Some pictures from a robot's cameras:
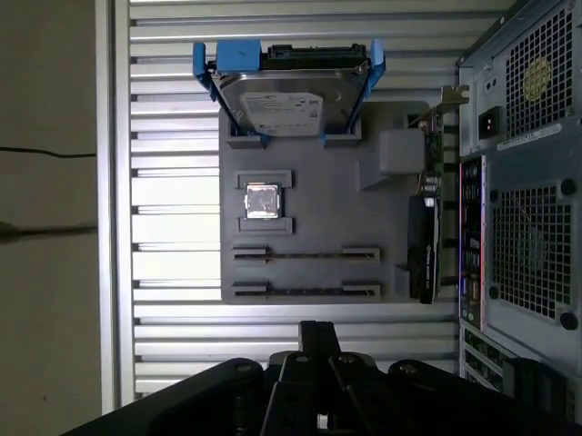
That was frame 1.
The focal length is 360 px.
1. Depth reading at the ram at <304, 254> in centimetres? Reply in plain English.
The photo places the ram at <304, 254> at a depth of 36.5cm.
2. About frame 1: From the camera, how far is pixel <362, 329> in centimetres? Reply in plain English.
Pixel <362, 329> sits 37.3cm from the camera.
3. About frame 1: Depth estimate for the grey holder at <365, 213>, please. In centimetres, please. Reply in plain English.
The range from the camera to the grey holder at <365, 213> is 36.5cm.
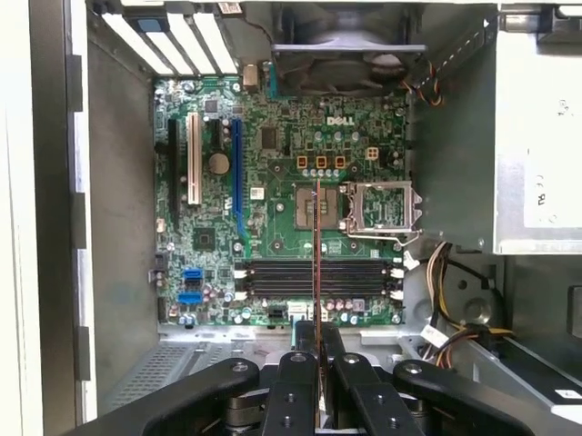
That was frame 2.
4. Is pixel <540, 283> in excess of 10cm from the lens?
yes
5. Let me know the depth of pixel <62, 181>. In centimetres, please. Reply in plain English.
Pixel <62, 181> appears at a camera distance of 19.7cm.
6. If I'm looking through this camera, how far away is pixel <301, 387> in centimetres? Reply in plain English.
Relative to the camera, pixel <301, 387> sits at a depth of 9.7cm.
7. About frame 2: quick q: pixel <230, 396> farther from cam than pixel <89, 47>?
no
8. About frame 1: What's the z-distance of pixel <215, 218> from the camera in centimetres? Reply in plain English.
The distance between the lens and pixel <215, 218> is 37.5cm.
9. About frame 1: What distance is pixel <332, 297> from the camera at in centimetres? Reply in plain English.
From the lens, pixel <332, 297> is about 36.8cm away.
